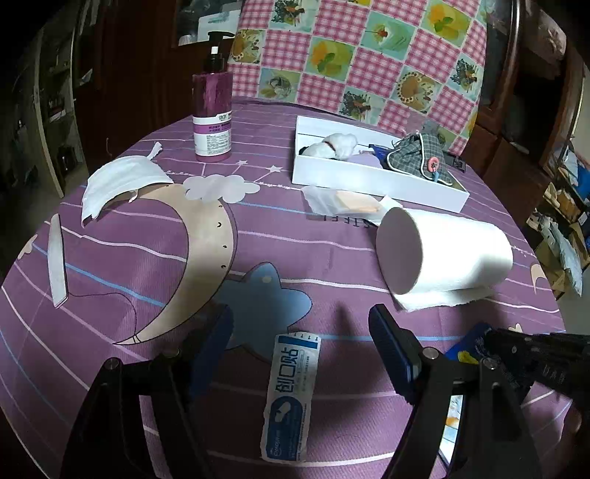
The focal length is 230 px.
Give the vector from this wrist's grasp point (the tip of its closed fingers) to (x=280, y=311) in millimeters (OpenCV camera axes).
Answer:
(-14, 10, 21)

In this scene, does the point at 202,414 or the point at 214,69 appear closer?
the point at 202,414

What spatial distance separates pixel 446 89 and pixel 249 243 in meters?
0.641

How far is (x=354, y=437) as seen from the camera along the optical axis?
0.313ft

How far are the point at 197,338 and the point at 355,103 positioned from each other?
66.5 cm

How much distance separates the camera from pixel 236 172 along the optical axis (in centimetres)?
27.1

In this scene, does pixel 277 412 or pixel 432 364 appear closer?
pixel 432 364

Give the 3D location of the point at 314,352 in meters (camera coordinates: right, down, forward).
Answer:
(0.009, 0.066, 0.131)

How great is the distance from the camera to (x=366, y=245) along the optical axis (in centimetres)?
20.9

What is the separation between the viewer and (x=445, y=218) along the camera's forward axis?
15.9cm

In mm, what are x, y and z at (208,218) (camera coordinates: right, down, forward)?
(-89, -28, 206)

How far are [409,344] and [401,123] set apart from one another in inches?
26.12

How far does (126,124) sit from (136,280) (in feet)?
3.306

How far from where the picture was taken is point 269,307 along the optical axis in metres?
0.152

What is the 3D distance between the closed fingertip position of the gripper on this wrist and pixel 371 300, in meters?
0.067

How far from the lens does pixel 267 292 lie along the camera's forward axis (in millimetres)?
161

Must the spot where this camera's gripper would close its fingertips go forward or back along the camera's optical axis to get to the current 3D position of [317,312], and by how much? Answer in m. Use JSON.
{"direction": "forward", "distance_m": 0.024}

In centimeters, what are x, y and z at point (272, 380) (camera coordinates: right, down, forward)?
(-1.7, 7.9, 11.7)

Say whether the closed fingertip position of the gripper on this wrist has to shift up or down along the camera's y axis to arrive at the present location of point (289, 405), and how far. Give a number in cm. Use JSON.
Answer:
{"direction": "down", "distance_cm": 5.6}

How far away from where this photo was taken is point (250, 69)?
497 millimetres

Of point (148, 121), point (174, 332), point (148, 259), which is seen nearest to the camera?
point (174, 332)

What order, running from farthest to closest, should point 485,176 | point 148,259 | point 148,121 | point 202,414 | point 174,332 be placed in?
point 148,121
point 485,176
point 148,259
point 174,332
point 202,414

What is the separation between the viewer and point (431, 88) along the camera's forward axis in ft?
1.362

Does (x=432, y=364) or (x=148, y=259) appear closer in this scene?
(x=432, y=364)

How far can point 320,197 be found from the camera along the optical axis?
237mm

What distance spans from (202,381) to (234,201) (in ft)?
0.625

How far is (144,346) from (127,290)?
0.051 metres
